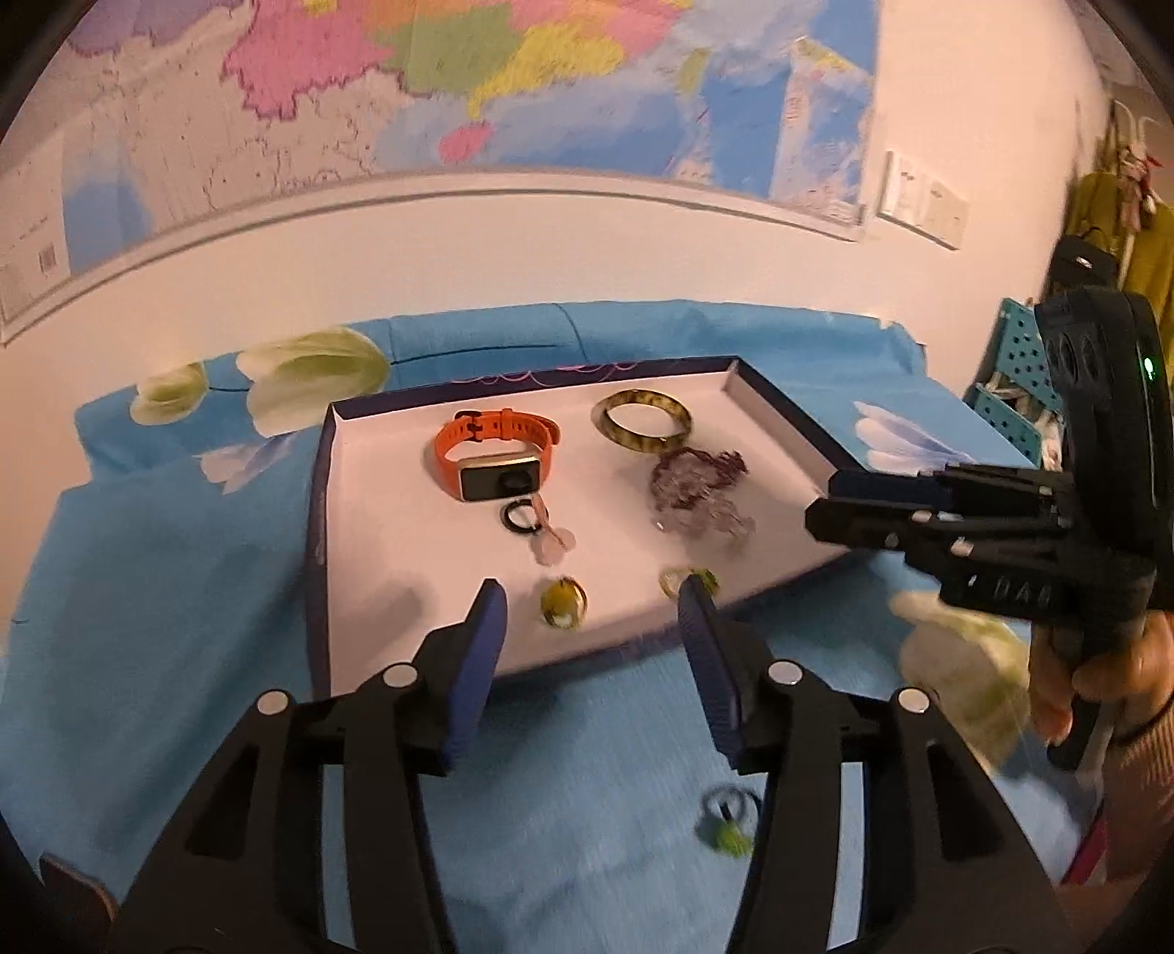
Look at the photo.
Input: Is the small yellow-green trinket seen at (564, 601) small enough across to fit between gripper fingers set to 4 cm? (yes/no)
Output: Yes.
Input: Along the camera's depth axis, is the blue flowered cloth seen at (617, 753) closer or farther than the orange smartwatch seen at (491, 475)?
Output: Closer.
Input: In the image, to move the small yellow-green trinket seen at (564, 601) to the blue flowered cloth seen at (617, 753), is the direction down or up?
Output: Down.
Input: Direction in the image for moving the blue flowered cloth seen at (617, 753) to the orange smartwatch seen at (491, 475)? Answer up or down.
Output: Up.
